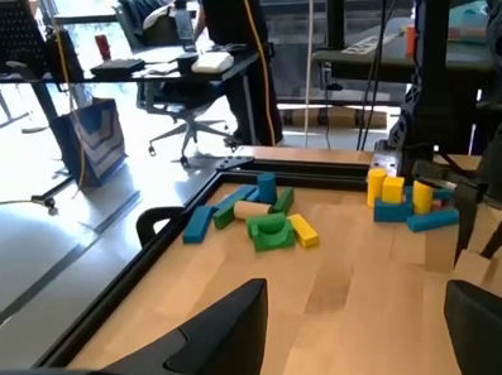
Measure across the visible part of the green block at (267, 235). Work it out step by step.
Real size: about 6.1 cm
Edges: (252, 238), (293, 232)
Size in pixels = sqrt((293 - 252)^2 + (238 - 232)^2) = 41 px
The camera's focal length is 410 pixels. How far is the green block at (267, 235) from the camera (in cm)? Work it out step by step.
Distance = focal length * real size / size in pixels = 410 * 6.1 / 41 = 61.0 cm
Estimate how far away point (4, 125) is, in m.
3.551
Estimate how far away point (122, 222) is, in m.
2.394
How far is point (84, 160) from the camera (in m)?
2.672
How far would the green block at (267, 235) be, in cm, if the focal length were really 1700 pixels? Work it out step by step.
Distance = focal length * real size / size in pixels = 1700 * 6.1 / 41 = 252.9 cm
